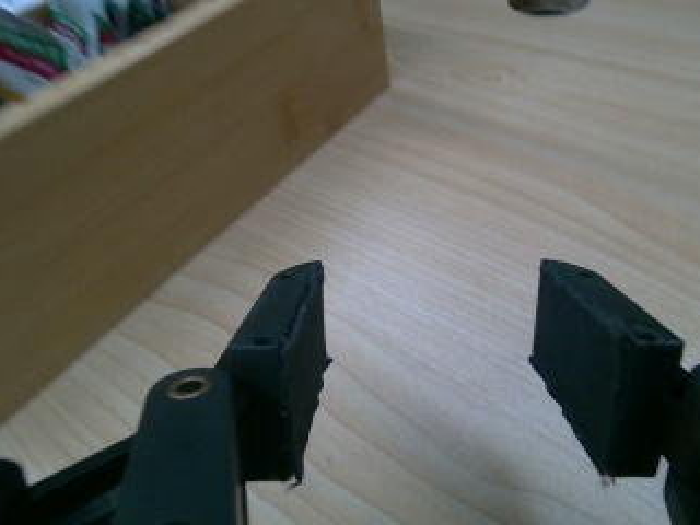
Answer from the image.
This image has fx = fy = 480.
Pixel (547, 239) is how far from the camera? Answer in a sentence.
The estimated depth of pixel (547, 239) from the camera is 17.0 centimetres.
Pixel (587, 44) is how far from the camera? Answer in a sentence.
The estimated depth of pixel (587, 44) from the camera is 24.9 centimetres.
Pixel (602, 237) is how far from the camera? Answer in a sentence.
The estimated depth of pixel (602, 237) from the camera is 16.6 centimetres.
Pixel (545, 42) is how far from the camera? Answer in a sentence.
The estimated depth of pixel (545, 42) from the camera is 25.7 centimetres.
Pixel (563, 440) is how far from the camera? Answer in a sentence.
The estimated depth of pixel (563, 440) from the camera is 12.6 centimetres.
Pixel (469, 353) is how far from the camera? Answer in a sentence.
The estimated depth of pixel (469, 353) from the camera is 14.8 centimetres.
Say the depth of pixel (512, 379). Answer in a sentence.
Looking through the camera, pixel (512, 379) is about 14.0 centimetres away.
